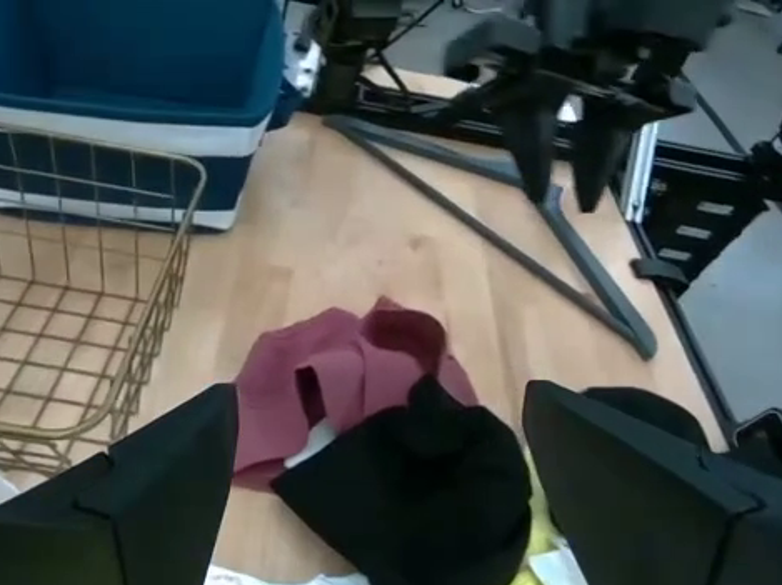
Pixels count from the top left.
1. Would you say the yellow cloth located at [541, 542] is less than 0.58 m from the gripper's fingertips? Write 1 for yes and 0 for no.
1
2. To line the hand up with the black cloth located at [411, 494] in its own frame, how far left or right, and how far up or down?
0.038 m to the right, 0.156 m down
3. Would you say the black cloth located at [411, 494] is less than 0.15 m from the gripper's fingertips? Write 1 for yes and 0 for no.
0
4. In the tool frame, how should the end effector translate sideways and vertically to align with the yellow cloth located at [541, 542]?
0.111 m to the right, 0.176 m down
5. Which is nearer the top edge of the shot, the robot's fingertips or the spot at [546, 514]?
the robot's fingertips
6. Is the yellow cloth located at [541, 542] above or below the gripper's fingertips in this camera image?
below
